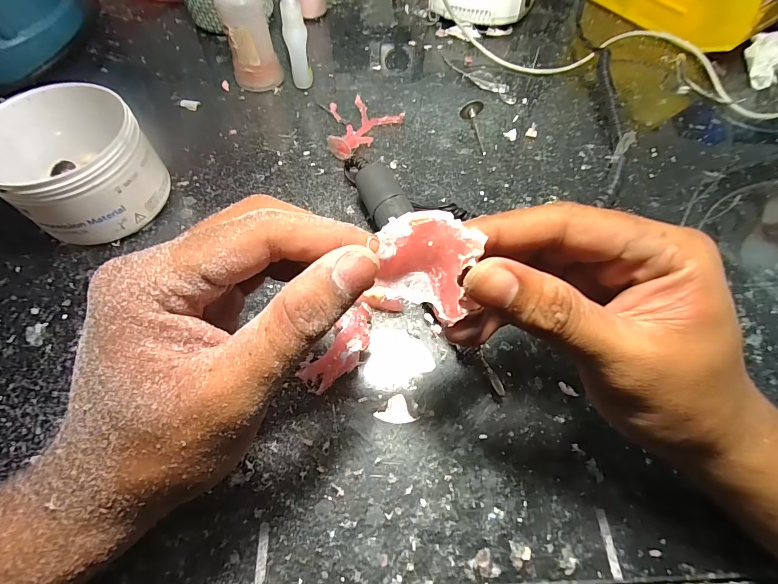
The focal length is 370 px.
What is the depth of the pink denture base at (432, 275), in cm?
13.6
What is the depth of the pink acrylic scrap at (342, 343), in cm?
21.9
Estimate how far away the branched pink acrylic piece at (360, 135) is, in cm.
31.3
